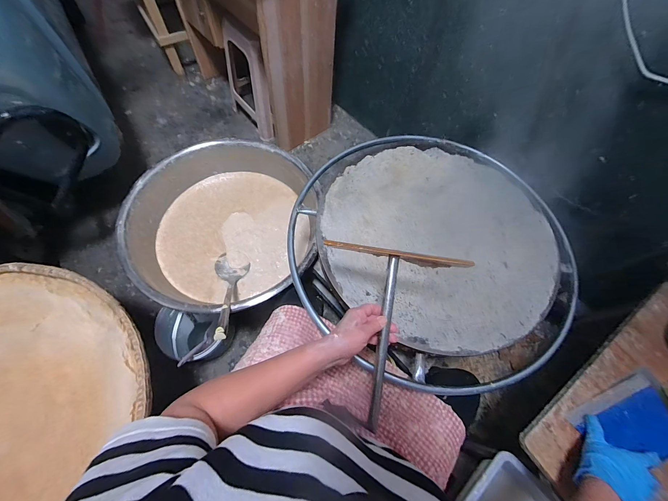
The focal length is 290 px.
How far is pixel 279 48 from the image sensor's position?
3.580ft

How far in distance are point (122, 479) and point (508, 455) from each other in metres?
0.75

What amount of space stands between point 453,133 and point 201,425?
1.35 m

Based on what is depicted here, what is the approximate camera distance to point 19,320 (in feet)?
2.41

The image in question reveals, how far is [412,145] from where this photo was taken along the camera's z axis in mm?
845

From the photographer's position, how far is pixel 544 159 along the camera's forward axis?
1061 mm

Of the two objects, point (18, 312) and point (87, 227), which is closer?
point (18, 312)

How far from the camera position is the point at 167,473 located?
21.9 cm

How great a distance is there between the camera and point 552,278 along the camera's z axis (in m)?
0.66

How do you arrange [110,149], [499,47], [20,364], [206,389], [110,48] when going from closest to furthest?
[206,389], [20,364], [499,47], [110,149], [110,48]

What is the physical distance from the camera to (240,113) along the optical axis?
5.271 ft

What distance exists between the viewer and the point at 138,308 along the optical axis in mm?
1217

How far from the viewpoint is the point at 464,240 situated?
0.70 meters

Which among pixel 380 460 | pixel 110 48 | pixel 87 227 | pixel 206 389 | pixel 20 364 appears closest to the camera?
pixel 380 460

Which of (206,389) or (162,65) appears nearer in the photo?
(206,389)

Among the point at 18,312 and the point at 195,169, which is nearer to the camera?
the point at 18,312

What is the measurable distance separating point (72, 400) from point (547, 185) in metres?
1.59

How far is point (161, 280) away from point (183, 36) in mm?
1422

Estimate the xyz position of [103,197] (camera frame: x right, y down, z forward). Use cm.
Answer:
(-101.6, -23.3, 127.1)

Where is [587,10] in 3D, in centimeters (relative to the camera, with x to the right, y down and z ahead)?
(65.1, -61.6, 74.0)

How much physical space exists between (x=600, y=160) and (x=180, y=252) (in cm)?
137.6

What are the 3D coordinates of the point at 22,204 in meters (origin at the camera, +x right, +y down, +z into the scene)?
(-1.082, -0.161, 0.999)

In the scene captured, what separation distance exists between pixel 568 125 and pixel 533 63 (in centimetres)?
23.8
